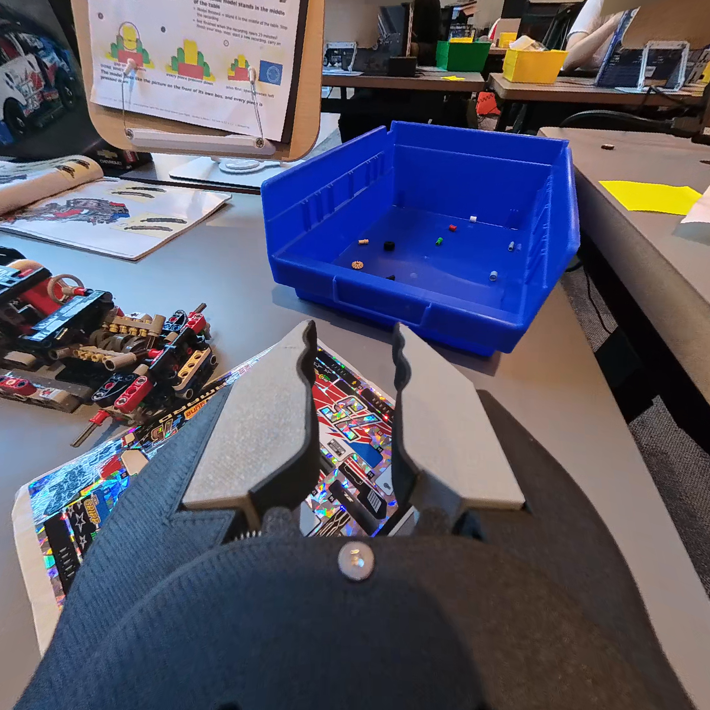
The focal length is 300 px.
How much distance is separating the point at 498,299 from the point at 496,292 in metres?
0.011

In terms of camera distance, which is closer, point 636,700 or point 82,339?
point 636,700

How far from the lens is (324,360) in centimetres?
23.9

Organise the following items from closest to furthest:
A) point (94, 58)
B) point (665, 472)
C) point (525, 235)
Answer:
point (525, 235) < point (94, 58) < point (665, 472)

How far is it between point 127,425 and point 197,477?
6.86 inches

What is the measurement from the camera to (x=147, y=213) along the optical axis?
419mm

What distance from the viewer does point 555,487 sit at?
0.065m

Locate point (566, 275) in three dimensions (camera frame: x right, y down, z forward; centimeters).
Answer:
(103.1, -38.4, 144.5)

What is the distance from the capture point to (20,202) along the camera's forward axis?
16.28 inches

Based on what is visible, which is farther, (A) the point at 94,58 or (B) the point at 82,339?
(A) the point at 94,58

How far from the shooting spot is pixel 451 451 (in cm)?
7.3

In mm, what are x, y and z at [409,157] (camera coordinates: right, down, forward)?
(76, -268, 406)

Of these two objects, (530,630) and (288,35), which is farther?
(288,35)

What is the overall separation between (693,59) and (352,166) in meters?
1.839

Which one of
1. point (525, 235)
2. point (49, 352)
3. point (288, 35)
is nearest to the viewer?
point (49, 352)

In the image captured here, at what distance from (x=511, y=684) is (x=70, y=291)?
11.58 inches

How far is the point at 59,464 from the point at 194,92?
0.492m

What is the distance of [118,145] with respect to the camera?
0.452 metres

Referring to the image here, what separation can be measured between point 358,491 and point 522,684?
0.139 meters

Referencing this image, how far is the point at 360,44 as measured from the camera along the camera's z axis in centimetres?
135.2

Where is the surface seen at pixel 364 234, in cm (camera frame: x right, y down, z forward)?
(1.3, -15.5, 38.6)

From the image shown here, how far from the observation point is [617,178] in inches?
12.16

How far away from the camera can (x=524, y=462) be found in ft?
0.233
